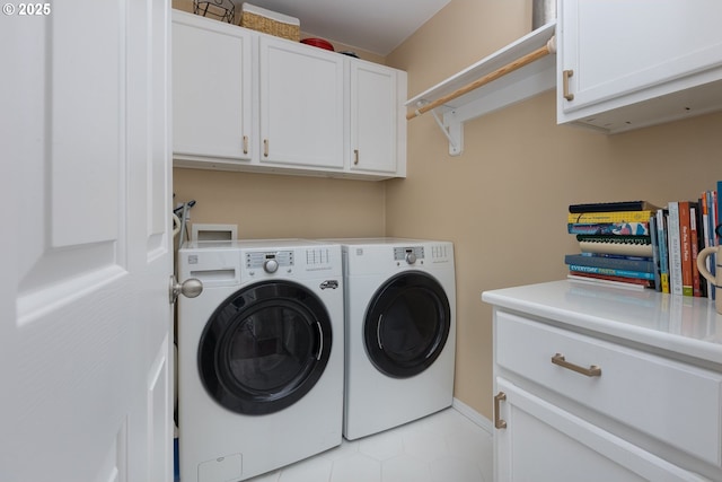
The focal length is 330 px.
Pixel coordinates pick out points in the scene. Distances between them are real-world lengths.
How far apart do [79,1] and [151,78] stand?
1.09 ft

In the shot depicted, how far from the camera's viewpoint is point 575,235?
4.18 ft

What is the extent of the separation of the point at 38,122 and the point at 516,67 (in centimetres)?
151

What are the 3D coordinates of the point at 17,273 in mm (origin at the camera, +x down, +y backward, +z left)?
(21, -208, 216)

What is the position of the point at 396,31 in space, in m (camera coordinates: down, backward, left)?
(-1.42, -2.24, -0.24)

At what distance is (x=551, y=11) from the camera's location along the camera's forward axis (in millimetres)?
1308

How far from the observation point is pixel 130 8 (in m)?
0.45

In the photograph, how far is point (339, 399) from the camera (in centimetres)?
163

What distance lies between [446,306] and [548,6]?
4.76 ft

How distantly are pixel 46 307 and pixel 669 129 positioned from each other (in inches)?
62.6

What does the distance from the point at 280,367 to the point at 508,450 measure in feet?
3.13

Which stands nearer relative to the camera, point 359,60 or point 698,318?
point 698,318

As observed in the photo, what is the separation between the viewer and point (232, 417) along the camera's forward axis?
140cm

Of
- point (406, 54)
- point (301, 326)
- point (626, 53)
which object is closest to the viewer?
point (626, 53)

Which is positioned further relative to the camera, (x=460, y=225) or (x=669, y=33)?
(x=460, y=225)

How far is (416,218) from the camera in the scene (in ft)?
7.50

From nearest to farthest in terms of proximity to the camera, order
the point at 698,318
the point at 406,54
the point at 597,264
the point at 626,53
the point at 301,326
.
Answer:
1. the point at 698,318
2. the point at 626,53
3. the point at 597,264
4. the point at 301,326
5. the point at 406,54

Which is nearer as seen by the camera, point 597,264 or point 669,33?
point 669,33

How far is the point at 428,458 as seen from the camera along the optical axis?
157 centimetres

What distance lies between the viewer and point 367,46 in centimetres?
246

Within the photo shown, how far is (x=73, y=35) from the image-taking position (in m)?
0.28

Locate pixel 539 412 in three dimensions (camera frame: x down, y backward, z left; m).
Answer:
(0.46, -0.88, -0.48)

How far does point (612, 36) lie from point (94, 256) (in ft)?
4.26
